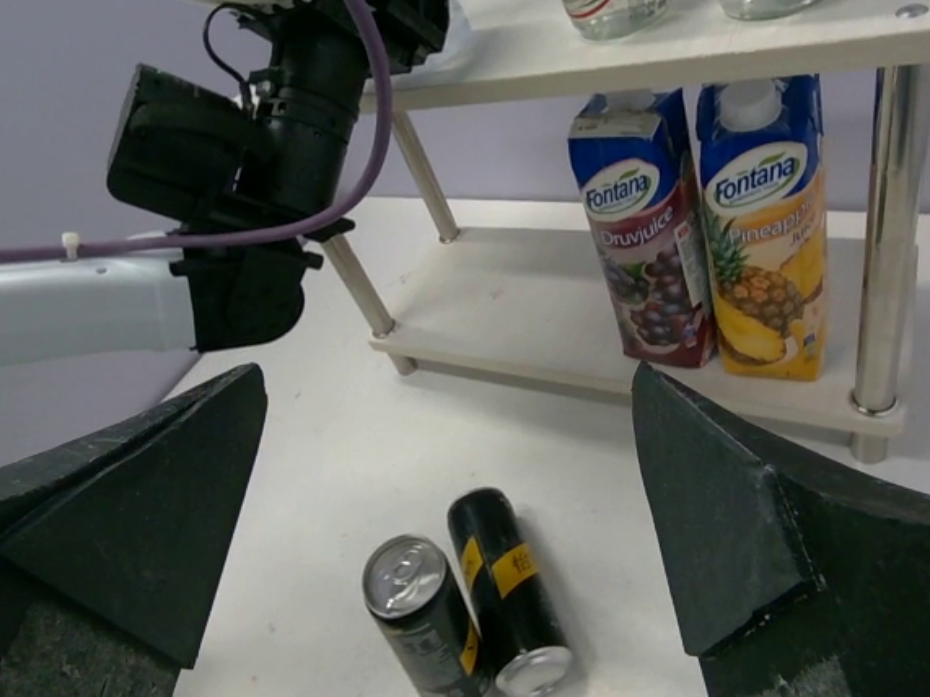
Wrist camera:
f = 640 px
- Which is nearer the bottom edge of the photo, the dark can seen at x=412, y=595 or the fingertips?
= the dark can seen at x=412, y=595
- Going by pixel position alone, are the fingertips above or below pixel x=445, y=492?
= above
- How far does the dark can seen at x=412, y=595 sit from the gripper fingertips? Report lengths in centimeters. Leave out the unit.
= 28.4
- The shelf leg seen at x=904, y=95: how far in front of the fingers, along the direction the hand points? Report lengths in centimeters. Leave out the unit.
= 18.5
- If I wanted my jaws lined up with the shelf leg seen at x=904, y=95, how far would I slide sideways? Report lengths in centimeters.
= right 20.9
